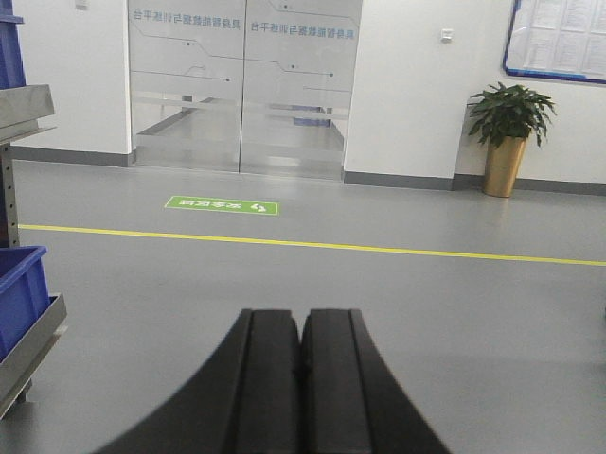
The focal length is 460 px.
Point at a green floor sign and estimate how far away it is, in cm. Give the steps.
Pixel: (220, 206)
Edges: (168, 201), (278, 209)
Span in the image = √((278 − 168)² + (209 − 201)²) = 110 px
Actual span ≈ 75.6 cm
Distance from the camera = focal length × actual span / span in the image = 460 × 75.6 / 110 = 316.1 cm
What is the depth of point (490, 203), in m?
3.73
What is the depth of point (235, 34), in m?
3.71
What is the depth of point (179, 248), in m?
2.43
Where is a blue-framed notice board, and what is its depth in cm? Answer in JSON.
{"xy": [558, 38], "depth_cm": 394.3}
